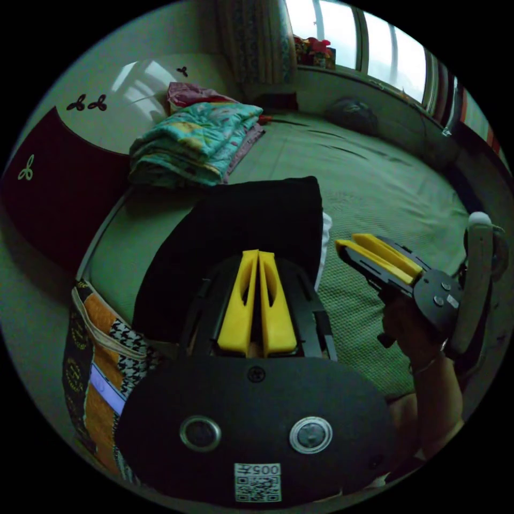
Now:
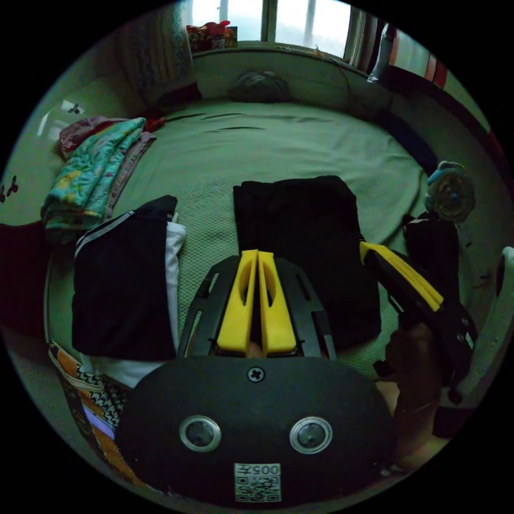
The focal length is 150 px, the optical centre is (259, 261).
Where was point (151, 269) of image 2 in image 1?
[311, 244]
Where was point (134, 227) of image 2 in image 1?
[297, 201]
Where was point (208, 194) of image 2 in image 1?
[339, 201]
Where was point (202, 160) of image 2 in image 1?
[325, 169]
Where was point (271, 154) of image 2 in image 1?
[379, 185]
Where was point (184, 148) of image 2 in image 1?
[301, 151]
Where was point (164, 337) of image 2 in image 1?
hidden
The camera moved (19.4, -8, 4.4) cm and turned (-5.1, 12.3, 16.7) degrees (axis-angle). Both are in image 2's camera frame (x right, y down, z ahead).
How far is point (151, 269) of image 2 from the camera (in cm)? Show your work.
Same point in image 1: (311, 244)
Lens distortion: too large to triangulate
Estimated depth ≈ 20.6 cm
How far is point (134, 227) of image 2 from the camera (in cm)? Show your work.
Same point in image 1: (297, 201)
Lens distortion: too large to triangulate
Estimated depth ≈ 20.4 cm
